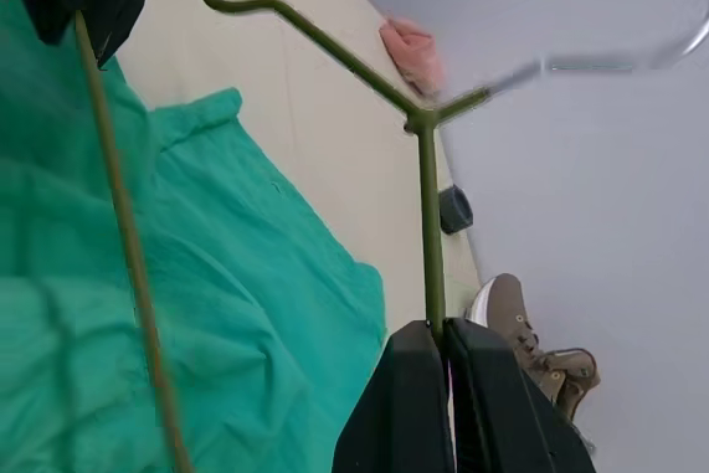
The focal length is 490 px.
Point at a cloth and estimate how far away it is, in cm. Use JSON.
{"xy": [411, 49], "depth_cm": 75.4}
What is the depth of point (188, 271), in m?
0.26
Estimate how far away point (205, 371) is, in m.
0.23
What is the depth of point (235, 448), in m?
0.23
